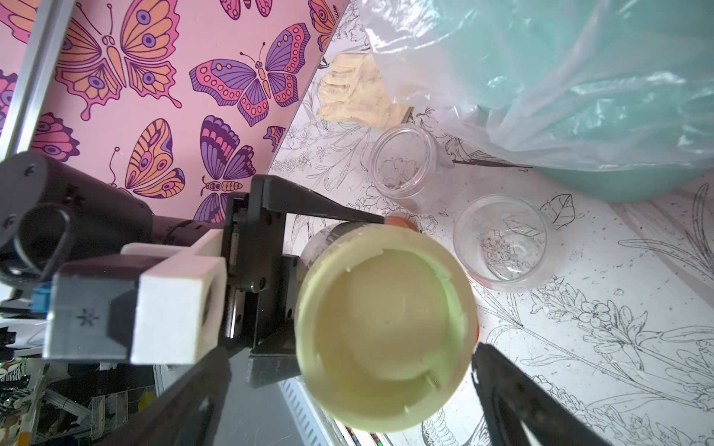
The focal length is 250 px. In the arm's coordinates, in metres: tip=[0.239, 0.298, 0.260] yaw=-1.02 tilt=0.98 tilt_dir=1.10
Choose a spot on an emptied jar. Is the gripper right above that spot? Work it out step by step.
Emptied jar: pixel (410, 164)
Going straight down, the gripper lands at: (488, 327)
Error right in the image ≈ -0.035 m
Error up in the image ≈ 0.160 m
Image right, in the arm's axes = (cos(yaw), sin(yaw)) = (cos(-1.02), sin(-1.02)) = (0.523, -0.852)
Image up, in the arm's axes = (-sin(yaw), cos(yaw)) = (0.852, 0.523)
Move = error right × image right + error up × image up = -0.035 × (0.523, -0.852) + 0.160 × (0.852, 0.523) = (0.118, 0.114) m
Target = tip + move = (0.239, 0.298) + (0.118, 0.114) = (0.357, 0.412) m
Distance to move = √(0.118² + 0.114²) = 0.164 m
Lined up (within 0.02 m)? 0.164 ≥ 0.02, so no
